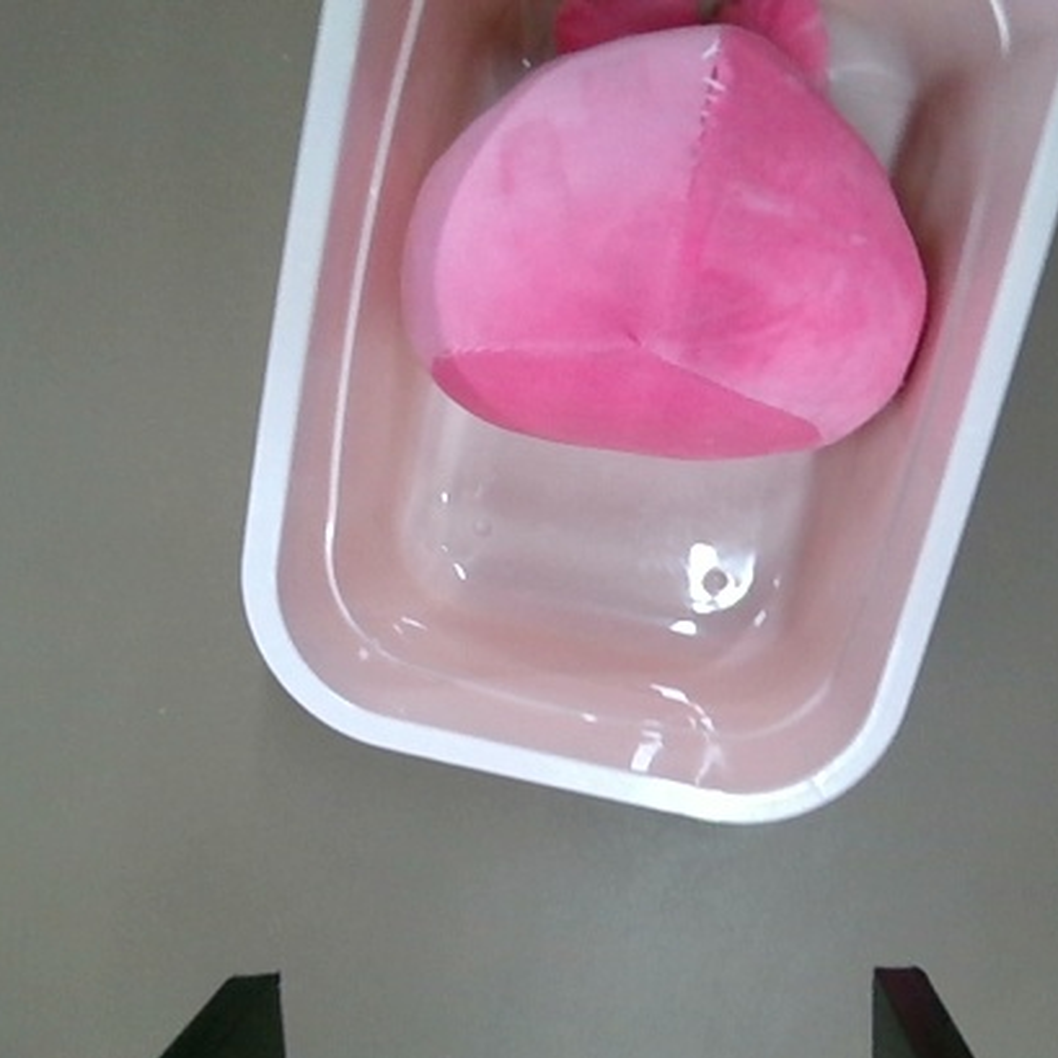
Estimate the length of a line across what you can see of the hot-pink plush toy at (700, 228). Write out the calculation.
Real size ≈ 17.7 cm
Endpoints: (410, 228), (906, 228)
Size in the image = 906 − 410 = 496 px
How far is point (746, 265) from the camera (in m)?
0.32
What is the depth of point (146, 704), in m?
0.50
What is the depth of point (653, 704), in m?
0.42
